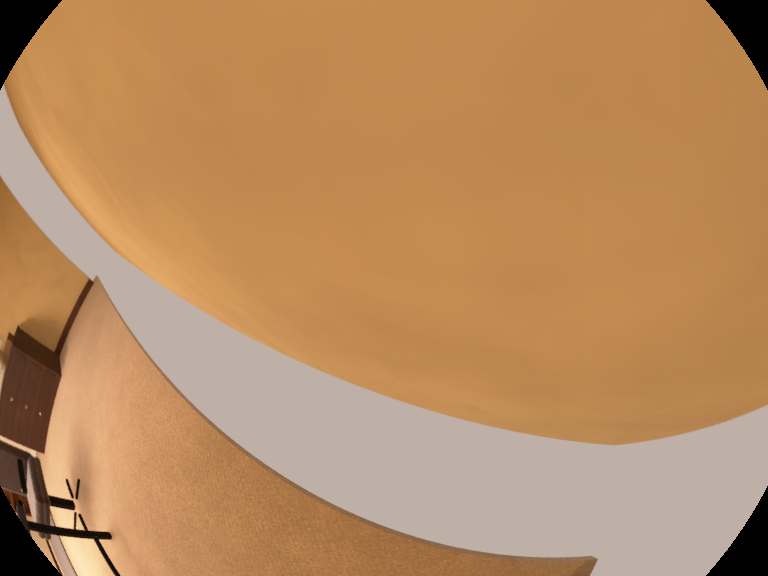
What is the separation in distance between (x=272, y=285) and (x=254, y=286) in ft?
0.20

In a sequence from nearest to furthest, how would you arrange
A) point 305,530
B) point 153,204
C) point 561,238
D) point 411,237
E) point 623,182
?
point 623,182 → point 561,238 → point 411,237 → point 153,204 → point 305,530

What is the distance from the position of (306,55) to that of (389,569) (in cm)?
111.6

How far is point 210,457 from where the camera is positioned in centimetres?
78.8

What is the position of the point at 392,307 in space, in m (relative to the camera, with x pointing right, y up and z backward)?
(0.007, -0.017, -0.228)

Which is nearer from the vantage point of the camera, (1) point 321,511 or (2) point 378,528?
(2) point 378,528

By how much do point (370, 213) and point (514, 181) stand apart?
77 mm

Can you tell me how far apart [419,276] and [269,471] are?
40.44 inches

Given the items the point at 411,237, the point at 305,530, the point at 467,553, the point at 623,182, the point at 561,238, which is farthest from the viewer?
the point at 305,530

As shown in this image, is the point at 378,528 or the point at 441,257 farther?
the point at 378,528

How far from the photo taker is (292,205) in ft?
0.51

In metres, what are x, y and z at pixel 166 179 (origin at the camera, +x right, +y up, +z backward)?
(-0.220, 0.110, -0.182)

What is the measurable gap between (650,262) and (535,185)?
0.08m

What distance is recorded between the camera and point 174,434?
0.85 m

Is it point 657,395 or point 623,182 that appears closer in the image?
point 623,182

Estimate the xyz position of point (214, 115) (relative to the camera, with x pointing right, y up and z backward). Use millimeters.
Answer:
(-98, 100, -105)

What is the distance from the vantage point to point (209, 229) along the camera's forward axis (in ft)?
0.79

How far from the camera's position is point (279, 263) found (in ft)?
0.79

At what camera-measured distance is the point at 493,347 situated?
8.72 inches

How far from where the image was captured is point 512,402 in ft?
1.23

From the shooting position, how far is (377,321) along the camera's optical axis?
0.27 meters

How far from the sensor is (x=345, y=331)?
34.7 cm

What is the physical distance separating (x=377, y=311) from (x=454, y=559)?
3.041 ft
